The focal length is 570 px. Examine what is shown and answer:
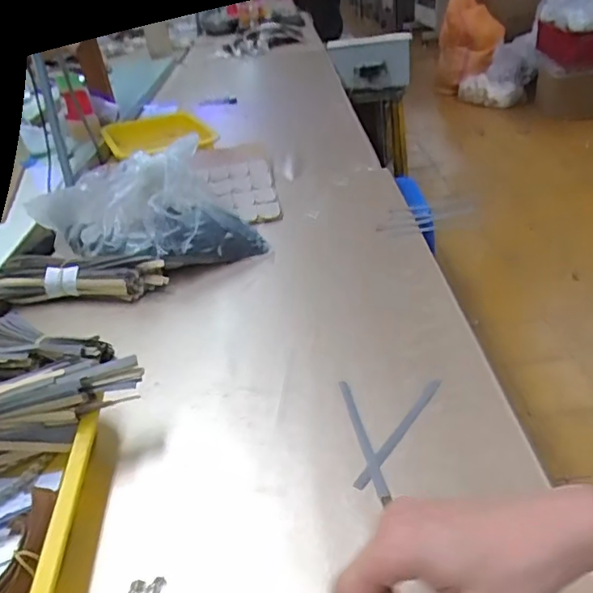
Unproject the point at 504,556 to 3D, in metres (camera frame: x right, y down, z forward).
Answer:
(0.092, 0.115, 0.250)

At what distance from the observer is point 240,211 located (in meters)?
0.858

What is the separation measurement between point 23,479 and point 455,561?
0.354 metres

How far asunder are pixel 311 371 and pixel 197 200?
0.352 metres

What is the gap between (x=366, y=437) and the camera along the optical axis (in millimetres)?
459

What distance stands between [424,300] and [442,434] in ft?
0.622

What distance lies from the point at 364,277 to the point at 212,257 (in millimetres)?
198

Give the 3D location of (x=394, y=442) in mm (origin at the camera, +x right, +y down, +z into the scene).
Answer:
(78, 116, 451)

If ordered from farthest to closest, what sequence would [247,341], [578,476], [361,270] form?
[578,476]
[361,270]
[247,341]

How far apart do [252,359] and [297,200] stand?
1.176ft

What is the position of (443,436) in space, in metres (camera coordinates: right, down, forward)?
(0.117, 0.112, 0.451)

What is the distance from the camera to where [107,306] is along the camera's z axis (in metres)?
0.667

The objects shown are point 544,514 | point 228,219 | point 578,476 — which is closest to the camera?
point 544,514

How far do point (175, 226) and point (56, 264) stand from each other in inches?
5.90

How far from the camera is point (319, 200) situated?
0.850 m

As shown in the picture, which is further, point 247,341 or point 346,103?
point 346,103

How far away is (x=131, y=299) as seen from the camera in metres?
0.673

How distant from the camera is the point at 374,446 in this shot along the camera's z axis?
0.450m

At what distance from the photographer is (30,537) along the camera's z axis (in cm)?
37.8

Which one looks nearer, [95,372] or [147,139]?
[95,372]

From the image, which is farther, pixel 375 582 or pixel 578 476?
pixel 578 476

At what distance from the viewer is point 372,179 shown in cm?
93.1

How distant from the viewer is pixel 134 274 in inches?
26.15
